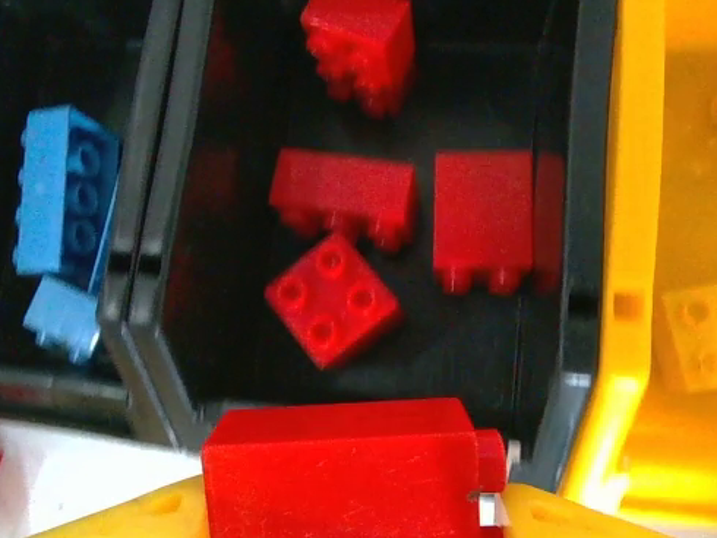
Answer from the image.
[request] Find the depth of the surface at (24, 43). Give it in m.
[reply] 0.25 metres
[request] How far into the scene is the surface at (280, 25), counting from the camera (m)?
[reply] 0.22 metres
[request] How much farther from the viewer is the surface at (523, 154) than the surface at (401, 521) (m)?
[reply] 0.11 metres
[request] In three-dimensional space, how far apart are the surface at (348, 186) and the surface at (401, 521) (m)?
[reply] 0.13 metres
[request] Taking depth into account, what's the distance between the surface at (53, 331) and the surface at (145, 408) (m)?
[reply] 0.06 metres
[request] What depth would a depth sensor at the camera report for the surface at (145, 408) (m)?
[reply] 0.17 metres
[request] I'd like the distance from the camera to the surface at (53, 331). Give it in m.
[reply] 0.21 metres
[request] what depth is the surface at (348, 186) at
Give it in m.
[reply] 0.20 metres
